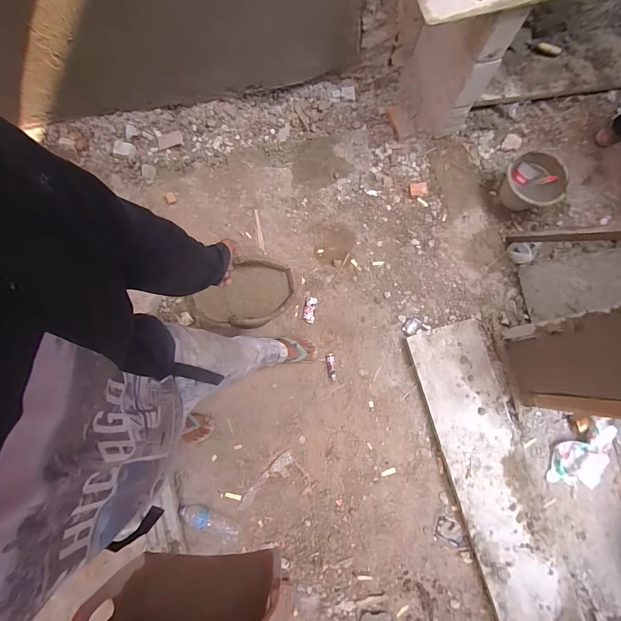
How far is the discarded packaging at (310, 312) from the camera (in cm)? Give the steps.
Endpoints: (312, 297), (307, 323)
Physical size ≈ 11.3 cm
Size in the image = sqrt((312 - 307)^2 + (323 - 297)^2) = 26 px
Focal length ≈ 340 px
Distance = focal length * physical size / size in the image = 340 * 11.3 / 26 = 147.8 cm
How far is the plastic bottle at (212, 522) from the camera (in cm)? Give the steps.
Endpoints: (179, 512), (237, 529)
Physical size ≈ 22.6 cm
Size in the image = sqrt((237 - 179)^2 + (529 - 512)^2) = 60 px
Distance = focal length * physical size / size in the image = 340 * 22.6 / 60 = 128.1 cm
